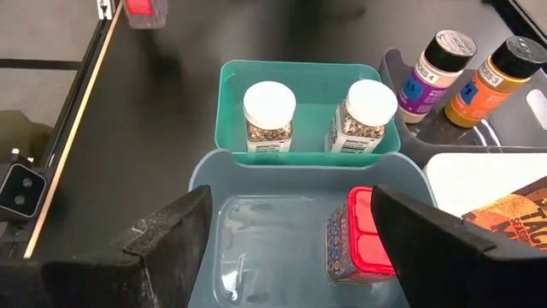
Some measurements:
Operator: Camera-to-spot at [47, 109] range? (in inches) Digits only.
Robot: 51.5
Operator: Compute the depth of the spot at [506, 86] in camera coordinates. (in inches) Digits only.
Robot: 12.1
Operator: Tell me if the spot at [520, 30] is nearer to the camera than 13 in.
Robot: no
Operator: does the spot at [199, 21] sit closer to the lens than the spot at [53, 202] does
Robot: no
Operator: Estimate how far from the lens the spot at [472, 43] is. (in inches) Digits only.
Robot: 11.3
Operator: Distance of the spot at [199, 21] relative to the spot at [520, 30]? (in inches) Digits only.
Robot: 22.4
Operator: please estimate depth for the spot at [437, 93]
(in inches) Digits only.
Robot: 12.6
